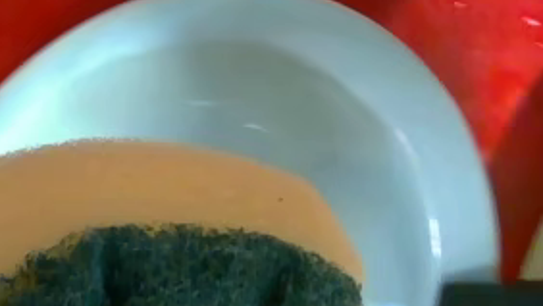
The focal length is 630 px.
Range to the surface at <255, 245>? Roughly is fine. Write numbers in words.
Eight centimetres

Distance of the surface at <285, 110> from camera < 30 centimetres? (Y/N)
Y

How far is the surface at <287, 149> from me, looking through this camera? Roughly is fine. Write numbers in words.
Twenty centimetres

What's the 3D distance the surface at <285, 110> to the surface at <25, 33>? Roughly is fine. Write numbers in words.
Eight centimetres

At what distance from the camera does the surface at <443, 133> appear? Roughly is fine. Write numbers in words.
Twenty-two centimetres

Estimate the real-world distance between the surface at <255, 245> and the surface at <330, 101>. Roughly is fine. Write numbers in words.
Twelve centimetres

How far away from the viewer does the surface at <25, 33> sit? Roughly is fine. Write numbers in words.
Sixteen centimetres

